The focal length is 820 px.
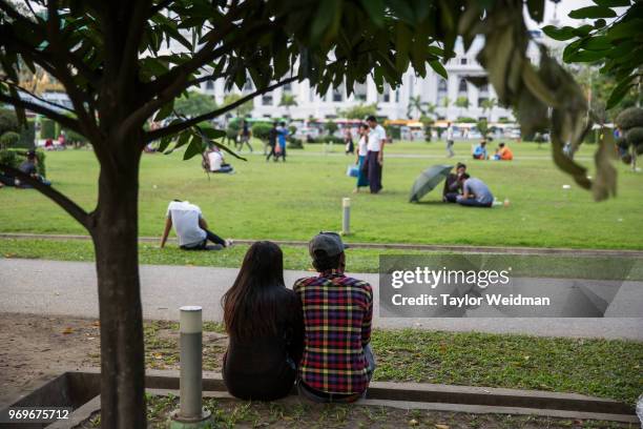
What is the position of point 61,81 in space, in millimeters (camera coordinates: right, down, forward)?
(-1071, -548, 3371)

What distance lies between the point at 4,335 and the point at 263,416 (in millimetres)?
3080

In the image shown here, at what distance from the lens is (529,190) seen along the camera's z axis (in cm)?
2161

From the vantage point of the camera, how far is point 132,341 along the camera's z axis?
3.57 metres

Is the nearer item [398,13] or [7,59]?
[398,13]

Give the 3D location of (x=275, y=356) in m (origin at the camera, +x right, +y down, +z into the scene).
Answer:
(-0.27, 0.83, 4.80)

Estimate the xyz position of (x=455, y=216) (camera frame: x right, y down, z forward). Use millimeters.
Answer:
(2580, 30, 15758)

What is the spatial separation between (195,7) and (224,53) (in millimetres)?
363

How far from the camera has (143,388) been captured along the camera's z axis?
12.2ft

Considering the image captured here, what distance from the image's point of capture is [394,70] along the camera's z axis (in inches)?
149

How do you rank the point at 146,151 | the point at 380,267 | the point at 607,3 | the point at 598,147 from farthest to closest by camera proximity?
the point at 146,151
the point at 380,267
the point at 607,3
the point at 598,147

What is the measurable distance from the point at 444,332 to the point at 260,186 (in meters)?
15.2

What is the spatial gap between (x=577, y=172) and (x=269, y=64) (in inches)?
84.2

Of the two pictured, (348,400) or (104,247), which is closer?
(104,247)

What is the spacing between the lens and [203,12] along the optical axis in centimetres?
366

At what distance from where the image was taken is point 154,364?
585 cm

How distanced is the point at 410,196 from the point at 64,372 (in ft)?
43.6

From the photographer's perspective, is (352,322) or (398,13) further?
(352,322)

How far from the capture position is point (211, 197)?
1928 centimetres

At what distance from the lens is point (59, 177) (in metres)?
24.3

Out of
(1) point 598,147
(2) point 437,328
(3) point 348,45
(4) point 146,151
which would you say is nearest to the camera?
(1) point 598,147

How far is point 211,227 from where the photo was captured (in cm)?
1427

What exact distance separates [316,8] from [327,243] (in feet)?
8.69
